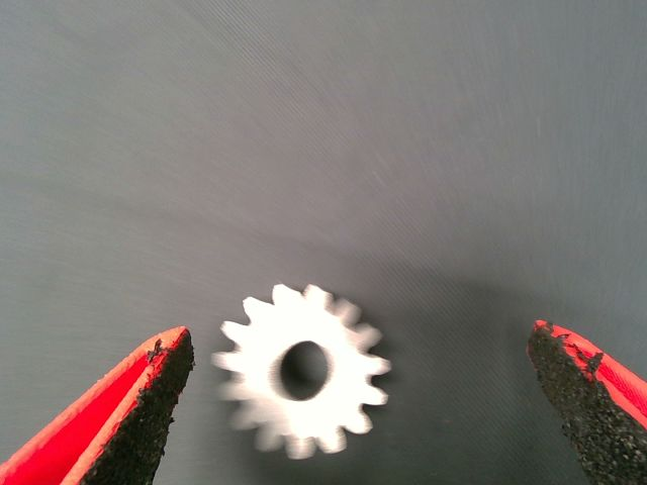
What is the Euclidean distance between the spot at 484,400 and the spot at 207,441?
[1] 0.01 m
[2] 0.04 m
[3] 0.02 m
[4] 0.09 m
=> 4
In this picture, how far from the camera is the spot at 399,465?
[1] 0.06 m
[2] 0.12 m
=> 2
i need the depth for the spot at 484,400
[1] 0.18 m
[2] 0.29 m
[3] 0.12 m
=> 3
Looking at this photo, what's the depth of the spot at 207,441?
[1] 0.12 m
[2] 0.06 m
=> 1
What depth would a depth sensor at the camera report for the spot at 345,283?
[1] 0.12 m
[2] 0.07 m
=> 1
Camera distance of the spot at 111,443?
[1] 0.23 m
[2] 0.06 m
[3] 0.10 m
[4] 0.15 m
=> 2
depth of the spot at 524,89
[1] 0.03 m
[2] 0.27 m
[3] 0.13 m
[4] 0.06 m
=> 3
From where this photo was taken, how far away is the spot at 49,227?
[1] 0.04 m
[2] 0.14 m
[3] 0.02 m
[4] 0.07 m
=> 2
